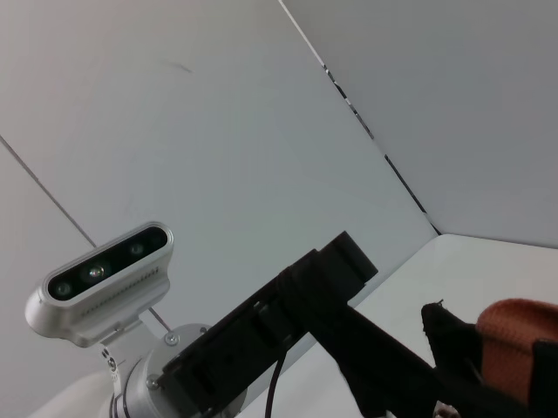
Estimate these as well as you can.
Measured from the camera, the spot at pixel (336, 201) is 30 in away.
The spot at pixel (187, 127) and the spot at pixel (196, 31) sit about 5 in from each other.
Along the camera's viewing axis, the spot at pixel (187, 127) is 28 in out.
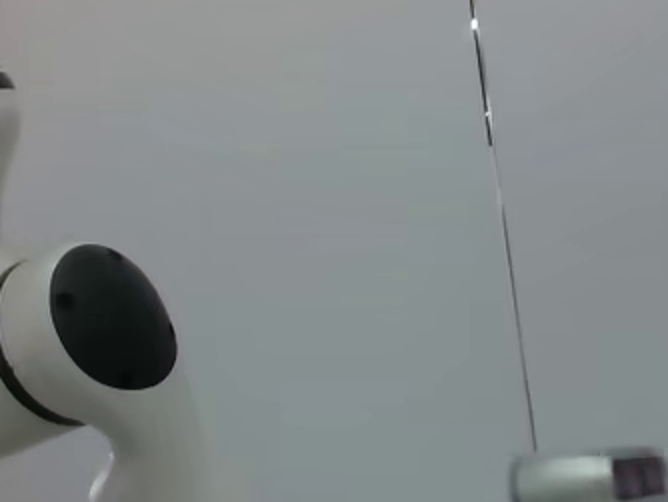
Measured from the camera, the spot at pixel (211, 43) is 34 in away.
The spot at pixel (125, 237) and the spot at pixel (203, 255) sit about 2 in from each other.
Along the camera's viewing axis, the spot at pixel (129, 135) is 33 in out.
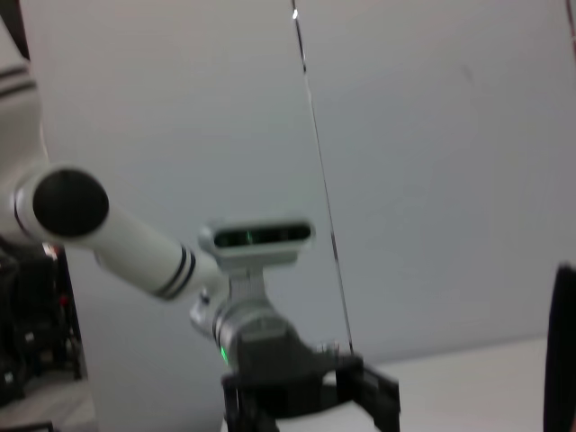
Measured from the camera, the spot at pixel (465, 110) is 32 in away.
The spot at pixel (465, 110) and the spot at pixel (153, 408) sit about 25 in from each other.
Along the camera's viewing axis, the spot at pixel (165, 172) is 31 in out.
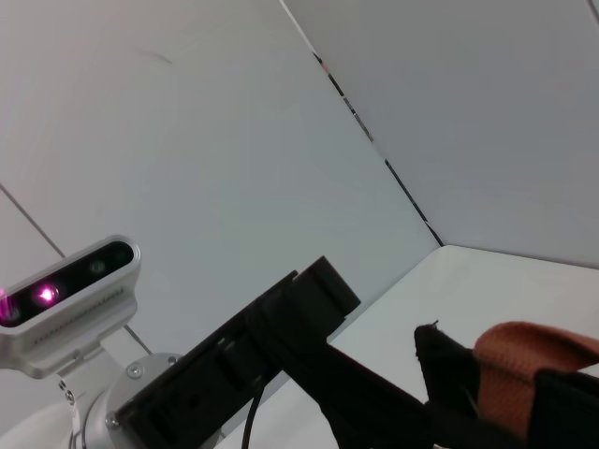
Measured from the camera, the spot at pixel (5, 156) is 25 in away.
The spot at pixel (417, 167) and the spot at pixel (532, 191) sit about 7 in from each other.
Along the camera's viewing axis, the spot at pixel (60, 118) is 26 in out.
